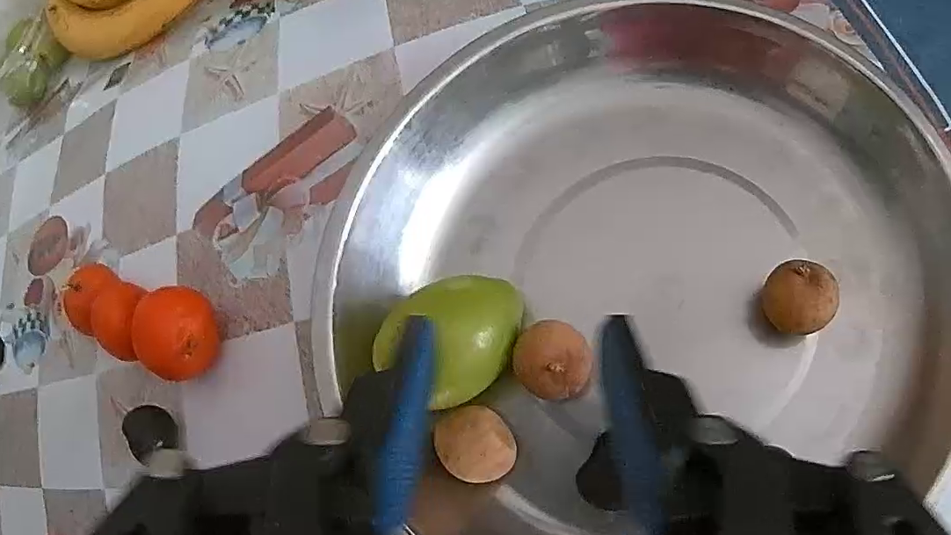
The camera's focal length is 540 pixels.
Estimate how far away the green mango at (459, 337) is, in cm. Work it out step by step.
Real span: about 3.9 cm
Edge pixels: (404, 299), (506, 370)
Span in pixels = sqrt((506 - 404)^2 + (370 - 299)^2) = 124 px
Depth = focal length * real span / span in pixels = 540 * 3.9 / 124 = 17.0 cm
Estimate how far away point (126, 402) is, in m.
0.197
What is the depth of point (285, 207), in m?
0.227
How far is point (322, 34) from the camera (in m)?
0.272
